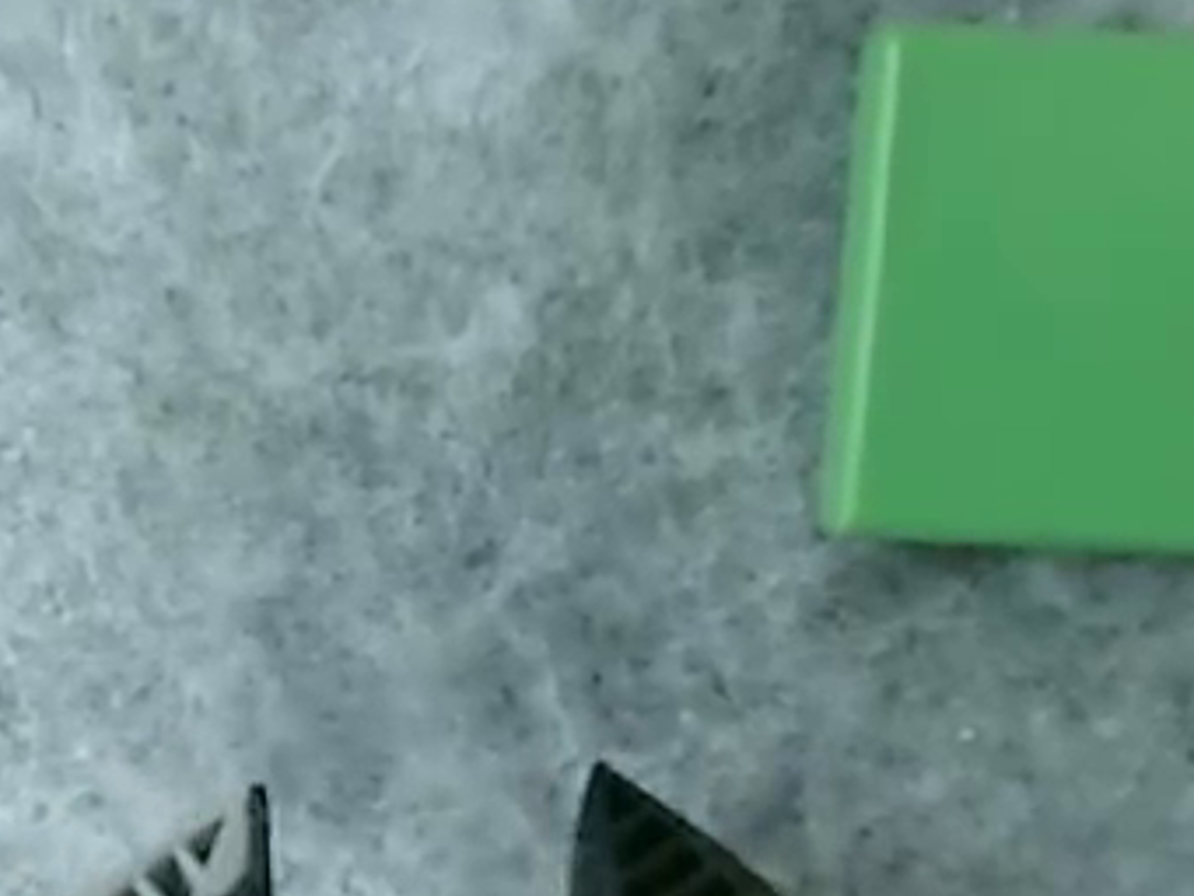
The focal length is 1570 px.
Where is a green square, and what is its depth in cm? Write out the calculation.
Location: (1118, 236)
Opposite edges: (1104, 546), (1131, 36)
Apparent size = √((1131 − 1104)² + (546 − 36)²) = 511 px
Actual size ≈ 3.5 cm
Depth = focal length × actual size ÷ apparent size = 1570 × 3.5 ÷ 511 = 10.8 cm
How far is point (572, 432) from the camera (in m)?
0.13
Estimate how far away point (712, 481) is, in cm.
12.5
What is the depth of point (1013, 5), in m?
0.12
